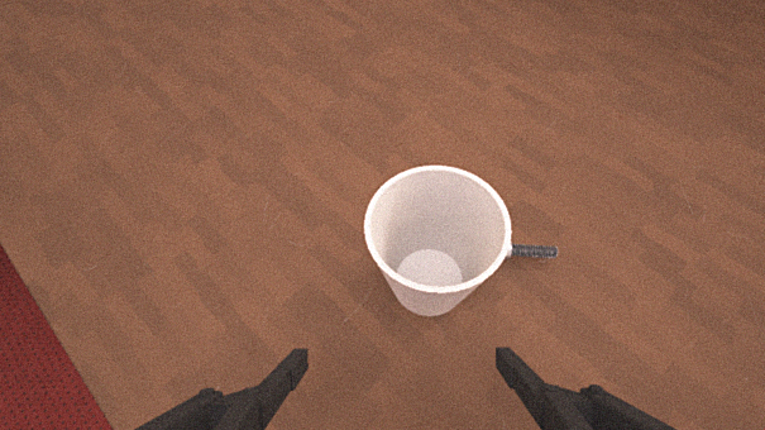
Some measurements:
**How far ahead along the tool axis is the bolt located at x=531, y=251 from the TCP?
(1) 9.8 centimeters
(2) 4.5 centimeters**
(1)

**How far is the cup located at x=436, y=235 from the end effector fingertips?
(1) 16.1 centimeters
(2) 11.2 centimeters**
(2)

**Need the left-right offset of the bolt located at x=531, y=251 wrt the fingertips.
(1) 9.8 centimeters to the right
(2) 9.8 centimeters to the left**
(1)

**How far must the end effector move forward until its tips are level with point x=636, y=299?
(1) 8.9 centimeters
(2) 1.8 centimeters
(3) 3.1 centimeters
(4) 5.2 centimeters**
(1)

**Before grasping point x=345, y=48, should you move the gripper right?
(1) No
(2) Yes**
(1)

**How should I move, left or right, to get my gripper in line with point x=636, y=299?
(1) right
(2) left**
(1)

